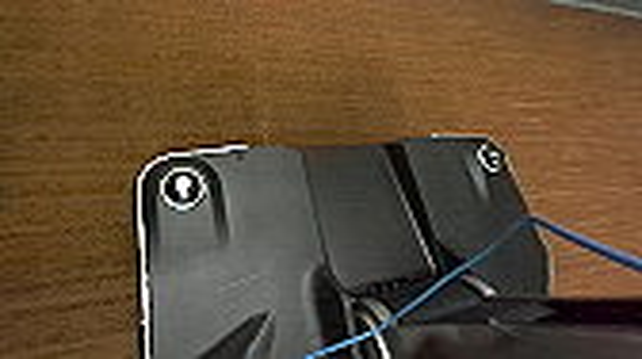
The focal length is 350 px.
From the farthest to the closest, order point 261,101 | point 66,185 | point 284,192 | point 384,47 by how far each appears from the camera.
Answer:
point 384,47
point 261,101
point 66,185
point 284,192

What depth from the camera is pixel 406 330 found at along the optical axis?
345 millimetres

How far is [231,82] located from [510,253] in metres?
0.657

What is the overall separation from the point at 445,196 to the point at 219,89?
52.5 centimetres

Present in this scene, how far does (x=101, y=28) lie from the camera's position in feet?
2.572

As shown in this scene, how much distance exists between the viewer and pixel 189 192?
45.2 cm

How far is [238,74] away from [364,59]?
316 mm

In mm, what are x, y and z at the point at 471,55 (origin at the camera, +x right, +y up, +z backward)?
(456, 376, -1045)

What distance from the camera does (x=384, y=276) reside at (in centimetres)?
52.7

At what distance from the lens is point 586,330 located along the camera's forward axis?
0.209 meters

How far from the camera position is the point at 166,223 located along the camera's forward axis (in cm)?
43.6

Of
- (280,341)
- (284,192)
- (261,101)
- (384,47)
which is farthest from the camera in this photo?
(384,47)

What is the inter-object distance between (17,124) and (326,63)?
0.653 meters

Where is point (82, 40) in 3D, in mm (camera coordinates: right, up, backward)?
(-527, 309, -766)

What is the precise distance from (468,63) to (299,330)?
3.023 ft

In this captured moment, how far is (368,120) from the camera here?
73.5cm

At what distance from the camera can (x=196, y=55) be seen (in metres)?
0.835

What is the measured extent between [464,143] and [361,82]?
29.2 cm

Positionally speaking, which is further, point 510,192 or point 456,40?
point 456,40

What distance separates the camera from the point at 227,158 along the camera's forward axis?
492 millimetres

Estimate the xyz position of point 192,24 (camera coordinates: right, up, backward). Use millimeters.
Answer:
(-316, 383, -856)

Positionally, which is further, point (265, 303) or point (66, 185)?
point (66, 185)
